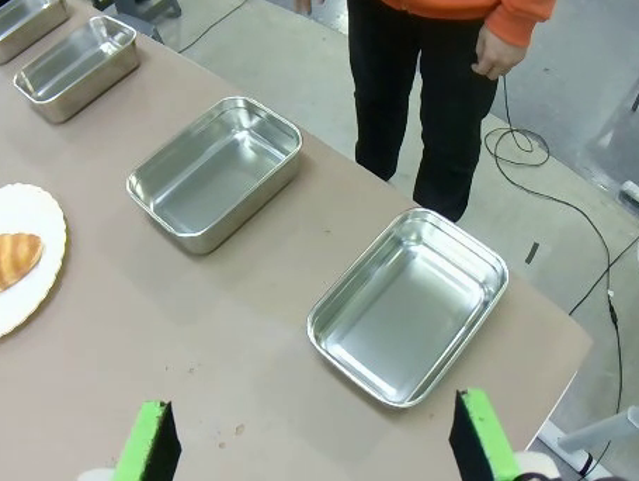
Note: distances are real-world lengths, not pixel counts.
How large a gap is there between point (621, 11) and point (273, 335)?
291.2cm

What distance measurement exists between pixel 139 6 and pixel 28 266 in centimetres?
214.7

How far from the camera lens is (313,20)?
7.291ft

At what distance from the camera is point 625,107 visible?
6.303 feet

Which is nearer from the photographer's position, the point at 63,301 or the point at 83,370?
the point at 83,370

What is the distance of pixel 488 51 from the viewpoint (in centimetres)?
81.8

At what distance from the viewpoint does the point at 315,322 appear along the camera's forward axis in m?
0.468

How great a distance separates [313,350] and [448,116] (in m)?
0.782

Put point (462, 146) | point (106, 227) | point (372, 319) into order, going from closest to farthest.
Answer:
point (372, 319)
point (106, 227)
point (462, 146)

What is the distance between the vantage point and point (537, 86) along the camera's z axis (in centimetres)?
197.6

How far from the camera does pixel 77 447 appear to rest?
17.18 inches

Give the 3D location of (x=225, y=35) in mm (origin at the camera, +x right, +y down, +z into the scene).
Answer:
(-424, -952, 2195)

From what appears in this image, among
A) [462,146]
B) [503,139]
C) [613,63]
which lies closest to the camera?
[462,146]

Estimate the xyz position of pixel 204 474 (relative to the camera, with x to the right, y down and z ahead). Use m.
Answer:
(-0.105, 0.217, 0.427)

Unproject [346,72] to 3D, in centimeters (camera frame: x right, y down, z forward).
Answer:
(11.6, -69.7, 202.7)

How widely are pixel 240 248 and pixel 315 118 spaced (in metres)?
1.432

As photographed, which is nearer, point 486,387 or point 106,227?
point 486,387

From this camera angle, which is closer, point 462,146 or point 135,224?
point 135,224

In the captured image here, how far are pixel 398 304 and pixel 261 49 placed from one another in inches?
74.00

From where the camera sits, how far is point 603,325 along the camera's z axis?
1426 millimetres

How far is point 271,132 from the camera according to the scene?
0.594 meters

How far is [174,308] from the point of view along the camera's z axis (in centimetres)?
51.4

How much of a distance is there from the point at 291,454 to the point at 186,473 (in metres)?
0.101
